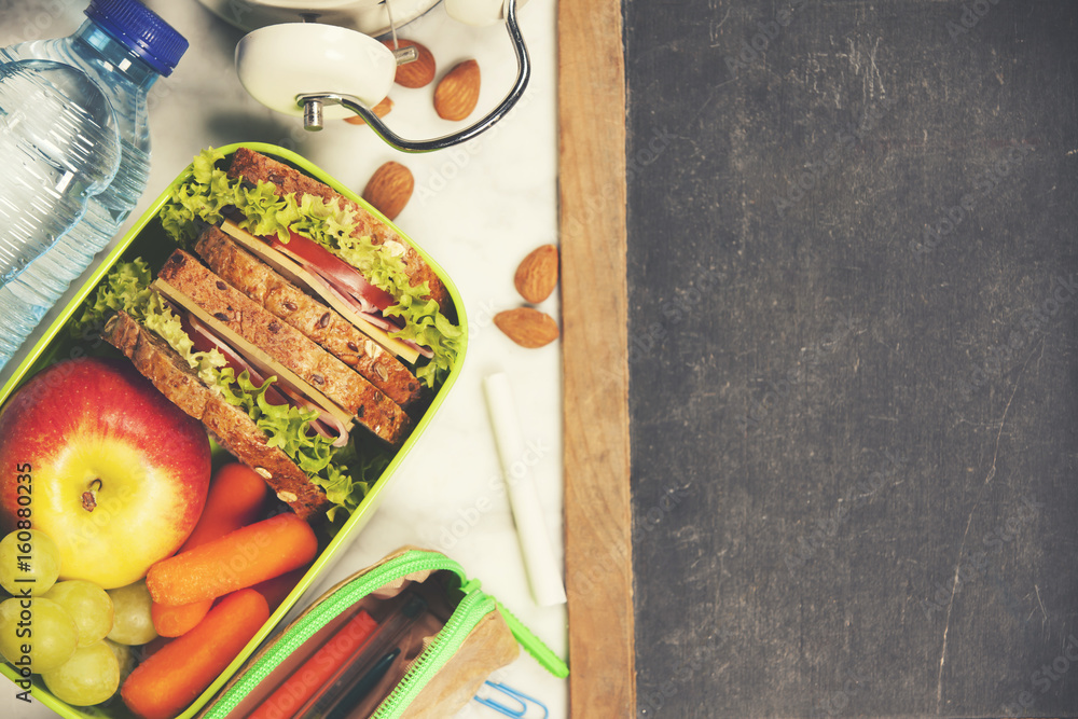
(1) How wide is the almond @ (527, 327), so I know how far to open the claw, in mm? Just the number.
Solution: 14
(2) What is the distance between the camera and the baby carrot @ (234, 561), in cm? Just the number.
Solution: 26.7
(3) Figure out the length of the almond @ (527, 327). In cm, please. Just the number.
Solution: 2.4
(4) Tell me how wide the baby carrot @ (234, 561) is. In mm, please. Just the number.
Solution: 17
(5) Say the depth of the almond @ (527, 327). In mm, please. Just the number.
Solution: 313
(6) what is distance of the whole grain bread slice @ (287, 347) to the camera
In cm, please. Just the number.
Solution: 26.0
